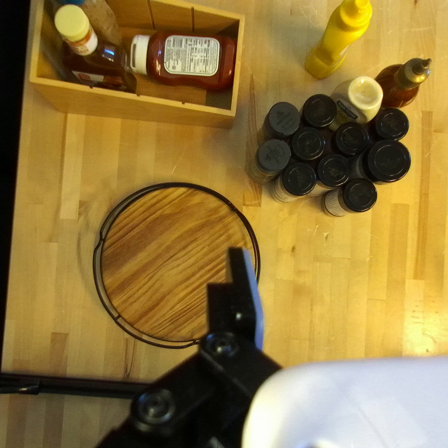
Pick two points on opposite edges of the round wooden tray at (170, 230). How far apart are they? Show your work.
True span ≈ 24.5 cm
Edge pixels: (114, 319), (226, 199)
Apparent span = sqrt((226 - 114)^2 + (319 - 199)^2) = 164 px
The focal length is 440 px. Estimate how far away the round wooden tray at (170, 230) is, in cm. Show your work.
Distance from the camera = focal length * true span / apparent span = 440 * 24.5 / 164 = 65.7 cm
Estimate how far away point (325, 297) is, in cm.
66.7
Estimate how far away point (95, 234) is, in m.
0.68
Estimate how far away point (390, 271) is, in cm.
66.6
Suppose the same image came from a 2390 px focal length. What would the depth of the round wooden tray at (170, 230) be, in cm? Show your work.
Distance from the camera = focal length * true span / apparent span = 2390 * 24.5 / 164 = 357.0 cm
